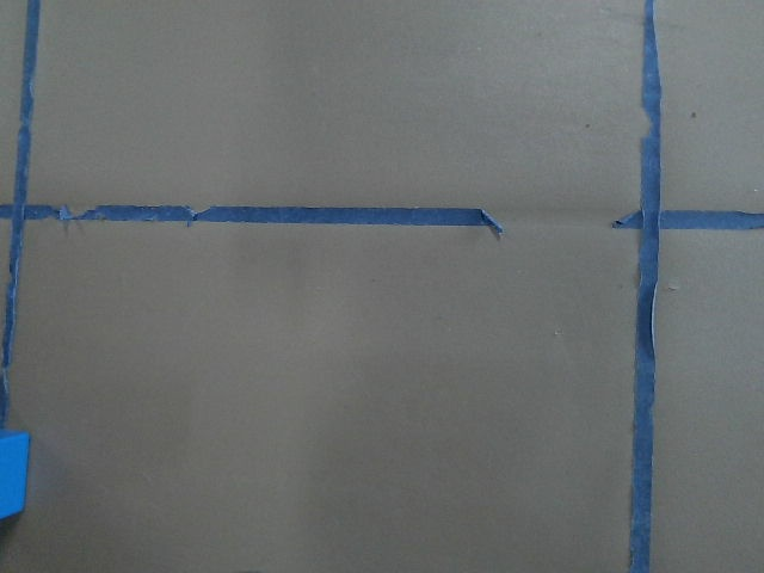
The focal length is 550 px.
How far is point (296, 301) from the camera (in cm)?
33.1
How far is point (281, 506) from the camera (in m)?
0.325
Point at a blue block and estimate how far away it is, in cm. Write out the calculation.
Pixel: (14, 442)
Opposite edges: (14, 431), (14, 512)
Span in pixels = 512 - 431 = 81 px
Real span ≈ 5.1 cm
Distance from the camera = focal length · real span / span in pixels = 550 · 5.1 / 81 = 34.6 cm
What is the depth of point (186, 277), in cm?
34.5
